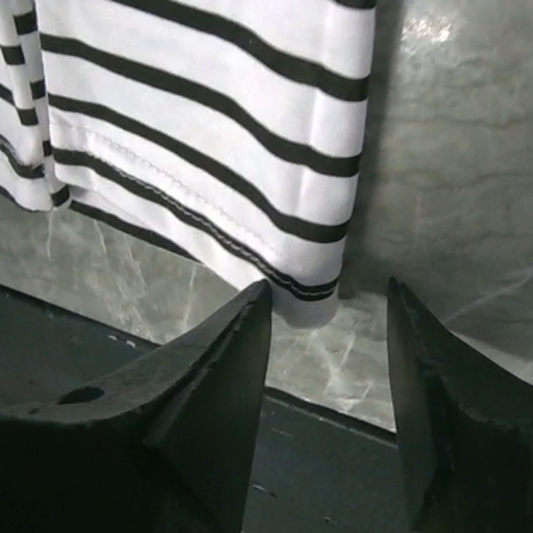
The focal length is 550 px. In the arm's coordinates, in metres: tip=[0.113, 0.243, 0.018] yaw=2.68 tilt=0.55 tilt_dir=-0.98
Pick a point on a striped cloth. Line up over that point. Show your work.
Striped cloth: at (206, 18)
Where the gripper would land: (327, 296)
Offset right in the image ≈ -0.032 m
Offset up in the image ≈ 0.068 m
Image right, in the arm's axes = (cos(yaw), sin(yaw)) = (cos(2.68), sin(2.68)) = (-0.895, 0.445)
Image up, in the arm's axes = (-sin(yaw), cos(yaw)) = (-0.445, -0.895)
Move = offset right * image right + offset up * image up = -0.032 * (-0.895, 0.445) + 0.068 * (-0.445, -0.895) = (-0.002, -0.075) m
New position = tip + move = (0.113, 0.243) + (-0.002, -0.075) = (0.111, 0.168) m
Length of the move = sqrt((-0.002)^2 + (-0.075)^2) = 0.075 m
Lined up to begin with (within 0.02 m)? 0.075 >= 0.02, so no
